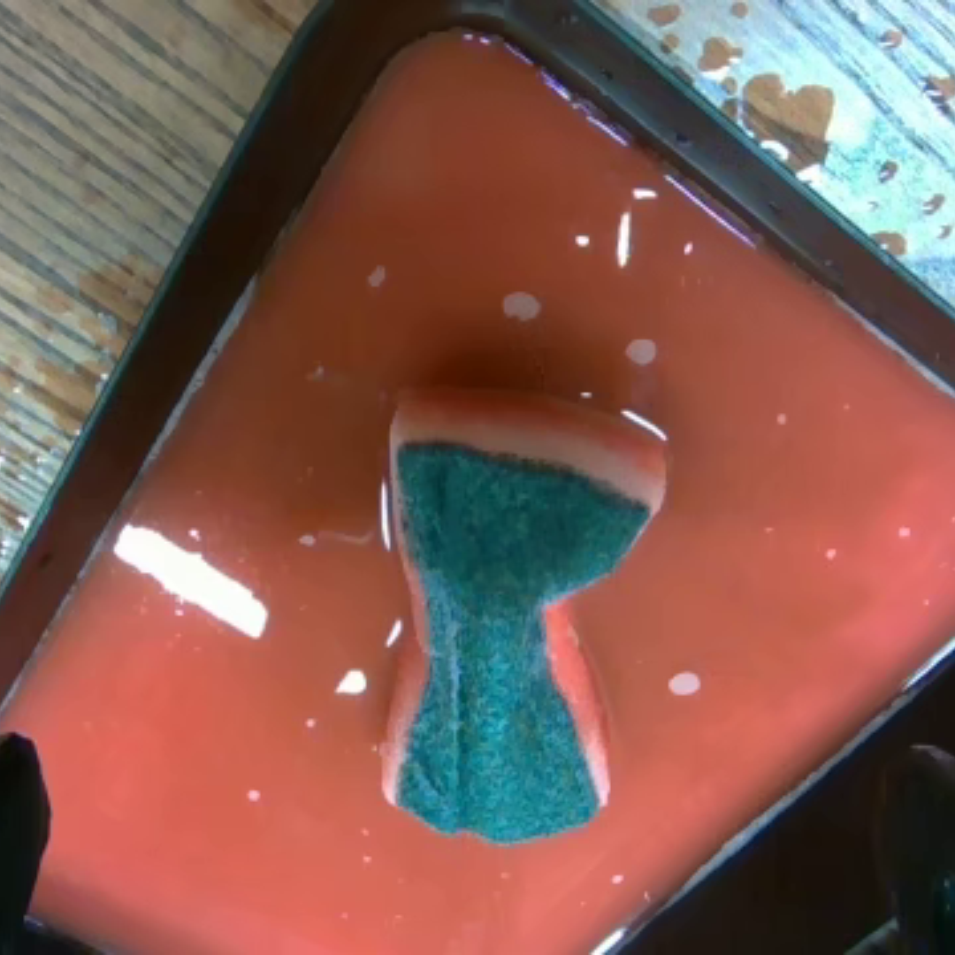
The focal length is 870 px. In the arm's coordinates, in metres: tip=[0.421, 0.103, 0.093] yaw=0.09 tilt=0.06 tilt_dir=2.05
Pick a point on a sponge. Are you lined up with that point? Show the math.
Sponge: at (529, 478)
Spot straight below the gripper: (468, 522)
Gap right in the image ≈ 0.010 m
Gap up in the image ≈ 0.009 m
Image right, in the arm's axes = (cos(yaw), sin(yaw)) = (cos(0.09), sin(0.09)) = (0.996, 0.090)
Image up, in the arm's axes = (-sin(yaw), cos(yaw)) = (-0.090, 0.996)
Move = gap right × image right + gap up × image up = 0.010 × (0.996, 0.090) + 0.009 × (-0.090, 0.996) = (0.009, 0.010) m
New position = tip + move = (0.421, 0.103) + (0.009, 0.010) = (0.430, 0.113) m
Length of the move = √(0.009² + 0.010²) = 0.013 m
Lined up (within 0.02 m)? 0.013 < 0.02, so yes
